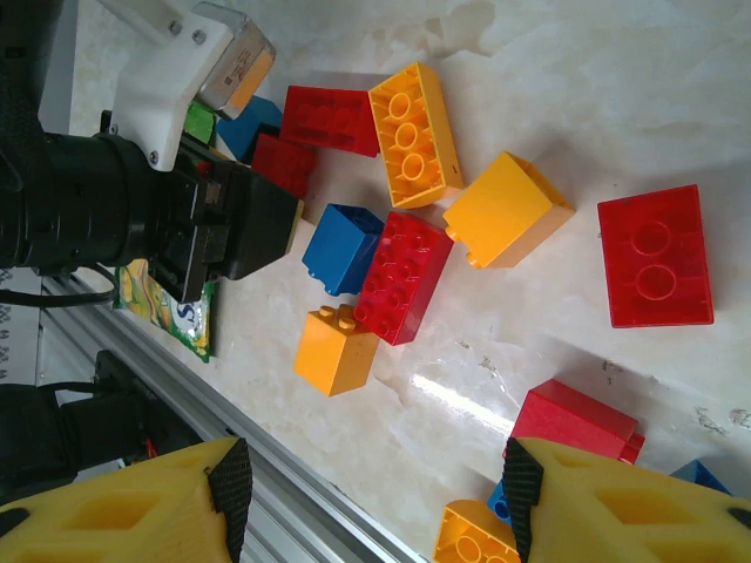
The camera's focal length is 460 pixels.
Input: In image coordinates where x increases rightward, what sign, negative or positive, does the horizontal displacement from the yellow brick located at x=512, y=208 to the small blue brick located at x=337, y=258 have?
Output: Negative.
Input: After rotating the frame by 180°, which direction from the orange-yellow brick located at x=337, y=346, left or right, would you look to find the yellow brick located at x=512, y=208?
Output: Left.
